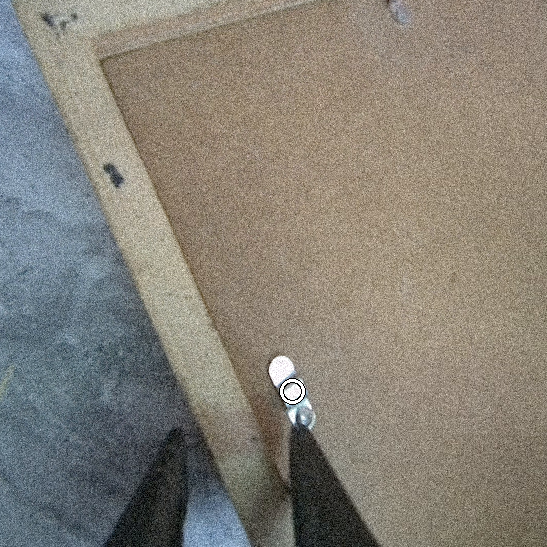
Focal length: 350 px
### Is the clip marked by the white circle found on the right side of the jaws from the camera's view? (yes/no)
Yes

